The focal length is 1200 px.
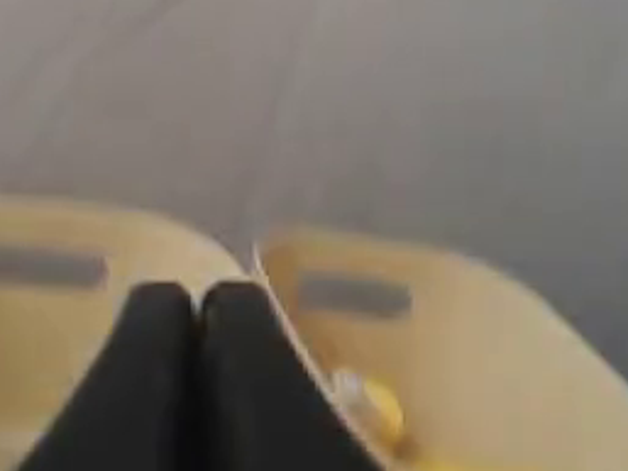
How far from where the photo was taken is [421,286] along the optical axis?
75.3 centimetres

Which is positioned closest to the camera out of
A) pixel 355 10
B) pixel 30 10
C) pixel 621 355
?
pixel 30 10

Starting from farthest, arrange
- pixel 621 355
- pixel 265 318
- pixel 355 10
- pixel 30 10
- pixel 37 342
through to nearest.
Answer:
pixel 621 355
pixel 355 10
pixel 30 10
pixel 37 342
pixel 265 318

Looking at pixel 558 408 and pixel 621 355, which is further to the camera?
pixel 621 355

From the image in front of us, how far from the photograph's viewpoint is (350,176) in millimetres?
908

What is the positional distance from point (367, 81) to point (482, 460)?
284 mm

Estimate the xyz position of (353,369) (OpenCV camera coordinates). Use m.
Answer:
(0.022, 0.079, 0.755)

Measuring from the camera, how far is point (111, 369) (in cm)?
9.8

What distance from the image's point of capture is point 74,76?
811mm

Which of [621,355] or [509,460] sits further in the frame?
[621,355]

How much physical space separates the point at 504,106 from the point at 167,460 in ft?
2.80

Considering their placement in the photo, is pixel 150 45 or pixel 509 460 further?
pixel 150 45

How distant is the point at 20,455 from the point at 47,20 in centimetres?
28.8

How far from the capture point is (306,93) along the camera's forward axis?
2.847ft

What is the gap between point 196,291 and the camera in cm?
63.8

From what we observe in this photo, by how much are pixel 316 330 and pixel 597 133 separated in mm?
332

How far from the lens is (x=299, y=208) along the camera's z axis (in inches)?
35.80

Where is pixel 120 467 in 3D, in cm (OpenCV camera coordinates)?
(-1.3, 1.6, 8.5)

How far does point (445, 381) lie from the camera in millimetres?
760

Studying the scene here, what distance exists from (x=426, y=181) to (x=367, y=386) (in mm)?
332

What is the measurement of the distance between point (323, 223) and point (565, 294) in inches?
8.53

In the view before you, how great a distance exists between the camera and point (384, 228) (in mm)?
936

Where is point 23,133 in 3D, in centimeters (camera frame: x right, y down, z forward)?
(-20.1, -6.9, 81.9)
